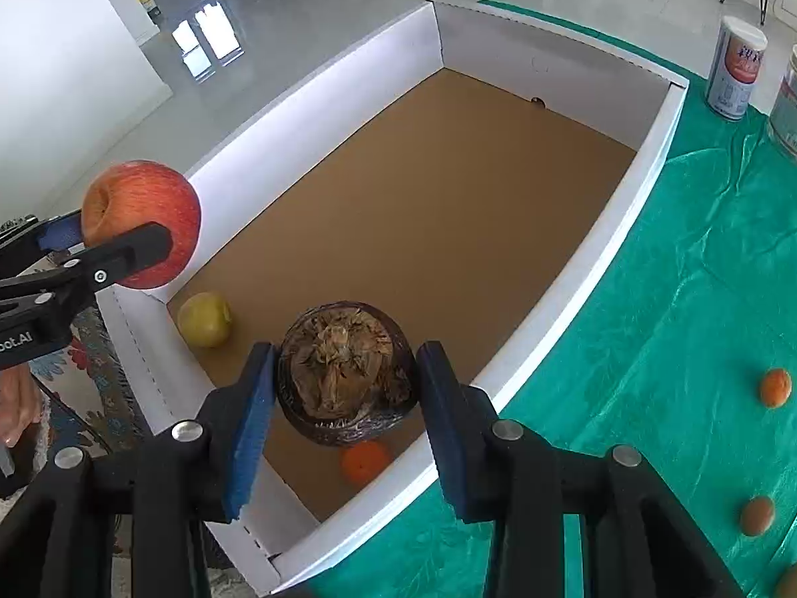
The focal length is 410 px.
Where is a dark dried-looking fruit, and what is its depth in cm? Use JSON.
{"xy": [347, 375], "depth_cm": 9.8}
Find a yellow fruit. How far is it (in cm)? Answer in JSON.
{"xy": [204, 320], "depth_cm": 31.6}
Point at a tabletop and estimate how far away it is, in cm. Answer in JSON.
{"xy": [672, 323], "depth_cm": 23.9}
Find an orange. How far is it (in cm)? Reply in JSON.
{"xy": [366, 461], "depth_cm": 23.5}
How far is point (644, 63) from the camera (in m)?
0.258
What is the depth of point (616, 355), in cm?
24.6
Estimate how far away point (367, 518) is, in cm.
15.9
